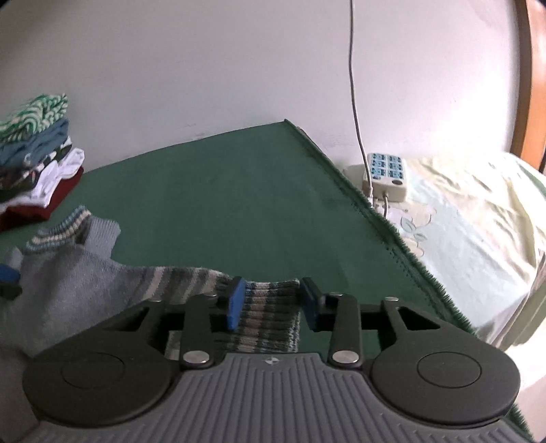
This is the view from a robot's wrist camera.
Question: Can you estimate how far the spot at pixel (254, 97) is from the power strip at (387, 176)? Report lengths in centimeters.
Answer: 31.4 cm

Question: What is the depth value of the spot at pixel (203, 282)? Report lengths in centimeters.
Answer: 15.9 cm

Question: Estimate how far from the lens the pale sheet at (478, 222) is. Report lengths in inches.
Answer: 14.2 in

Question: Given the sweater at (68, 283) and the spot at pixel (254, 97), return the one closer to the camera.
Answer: the sweater at (68, 283)

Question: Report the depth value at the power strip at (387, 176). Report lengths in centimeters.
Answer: 45.9 cm

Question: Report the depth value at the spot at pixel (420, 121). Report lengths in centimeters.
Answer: 56.0 cm

